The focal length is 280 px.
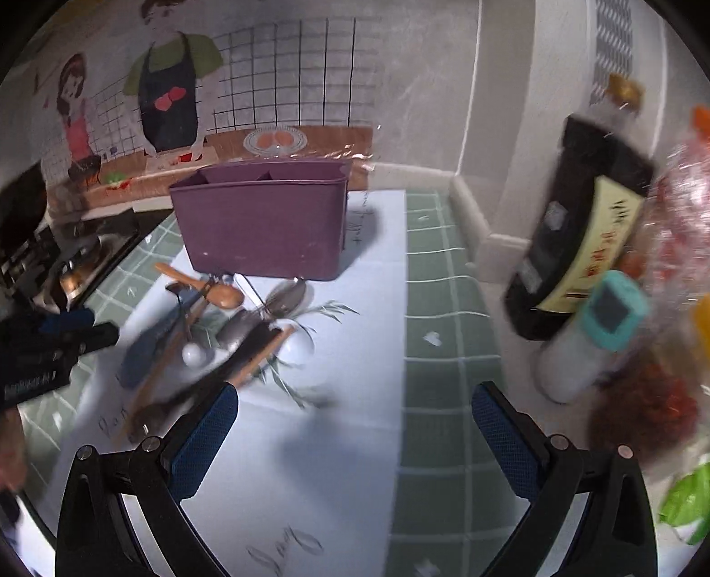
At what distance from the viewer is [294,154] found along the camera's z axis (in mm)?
434

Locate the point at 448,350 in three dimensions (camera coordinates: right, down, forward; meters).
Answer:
(0.081, 0.052, 0.225)

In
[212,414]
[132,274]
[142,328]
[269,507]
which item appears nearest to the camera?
[212,414]

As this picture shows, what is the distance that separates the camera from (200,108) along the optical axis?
37.2 centimetres

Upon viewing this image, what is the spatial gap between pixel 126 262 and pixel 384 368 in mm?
363

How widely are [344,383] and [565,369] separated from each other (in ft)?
0.608

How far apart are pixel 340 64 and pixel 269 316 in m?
0.380

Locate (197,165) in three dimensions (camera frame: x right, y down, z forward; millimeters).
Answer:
(-312, -249, 451)

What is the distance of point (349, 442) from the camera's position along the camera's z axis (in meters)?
0.170

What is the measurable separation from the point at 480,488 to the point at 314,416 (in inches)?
5.04

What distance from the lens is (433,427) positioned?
176mm

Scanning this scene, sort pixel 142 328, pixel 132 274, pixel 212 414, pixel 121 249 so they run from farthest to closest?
1. pixel 121 249
2. pixel 132 274
3. pixel 142 328
4. pixel 212 414

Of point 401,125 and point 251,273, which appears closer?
point 251,273

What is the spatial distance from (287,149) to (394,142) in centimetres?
18.1

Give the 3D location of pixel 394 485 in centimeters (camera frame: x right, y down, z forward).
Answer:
(2.6, 12.8, 14.7)

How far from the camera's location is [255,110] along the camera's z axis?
38.0cm

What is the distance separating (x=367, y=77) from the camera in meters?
0.335

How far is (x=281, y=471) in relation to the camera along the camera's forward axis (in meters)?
0.151

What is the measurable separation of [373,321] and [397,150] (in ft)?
1.006

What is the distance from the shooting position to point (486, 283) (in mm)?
303

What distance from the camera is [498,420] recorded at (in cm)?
7.9

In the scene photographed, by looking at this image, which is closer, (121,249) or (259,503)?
(259,503)

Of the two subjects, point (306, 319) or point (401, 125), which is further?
point (401, 125)
